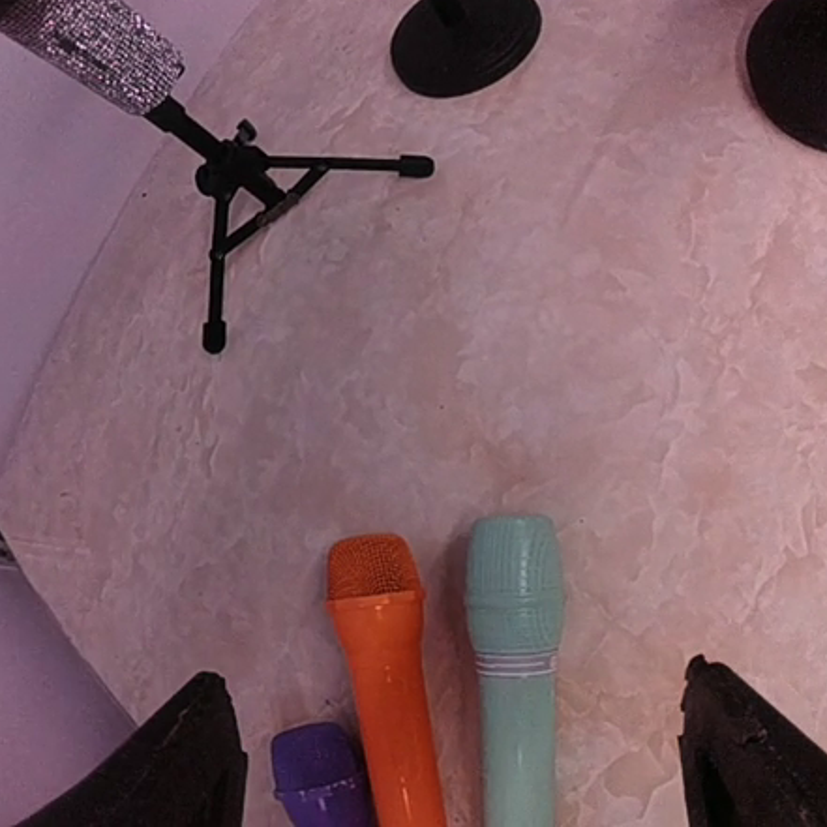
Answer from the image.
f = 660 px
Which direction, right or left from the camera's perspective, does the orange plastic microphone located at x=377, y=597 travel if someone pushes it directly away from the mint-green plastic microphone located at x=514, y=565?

left

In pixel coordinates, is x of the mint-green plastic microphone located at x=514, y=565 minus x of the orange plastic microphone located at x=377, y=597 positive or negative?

positive

